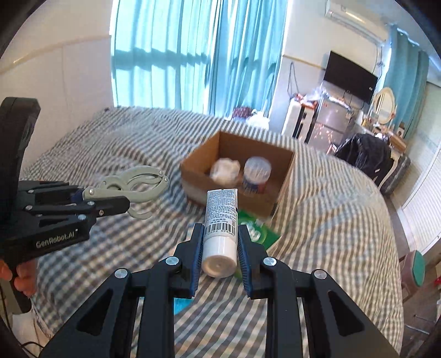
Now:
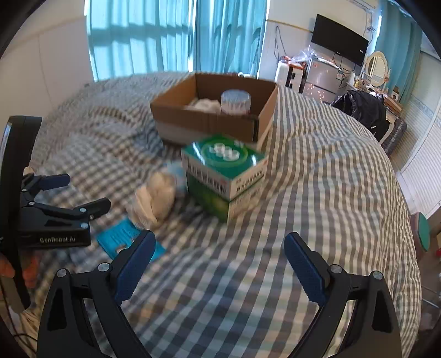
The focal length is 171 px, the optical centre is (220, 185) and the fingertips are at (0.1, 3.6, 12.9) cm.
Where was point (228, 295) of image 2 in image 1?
[245, 336]
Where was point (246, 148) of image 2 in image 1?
[265, 227]
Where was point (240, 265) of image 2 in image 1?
[253, 317]
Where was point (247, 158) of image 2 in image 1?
[266, 239]
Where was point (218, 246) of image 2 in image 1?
[237, 301]
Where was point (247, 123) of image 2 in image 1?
[267, 204]
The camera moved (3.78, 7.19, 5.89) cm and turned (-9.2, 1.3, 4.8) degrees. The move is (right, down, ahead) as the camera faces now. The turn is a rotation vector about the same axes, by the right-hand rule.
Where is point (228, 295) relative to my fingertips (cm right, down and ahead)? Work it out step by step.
In image 1: (245, 336)
Lens distortion: too large to triangulate
Estimated depth: about 12.7 cm
Right of the camera: about 0.7 cm
Down from the camera: about 9.7 cm
Offset = (right, down, depth) - fingertips = (0.7, 9.7, 12.7) - (0.1, 3.6, 12.9) = (0.6, 6.1, -0.2) cm
Between the fingers? no
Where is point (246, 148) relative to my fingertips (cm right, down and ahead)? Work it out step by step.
In image 1: (265, 227)
Lens distortion: too large to triangulate
Estimated depth: about 22.8 cm
Right of the camera: about 3.6 cm
Down from the camera: about -5.1 cm
Offset = (right, down, depth) - fingertips = (3.6, -5.1, 22.8) - (0.1, 3.6, 12.9) = (3.5, -8.7, 9.9) cm
Between the fingers? no
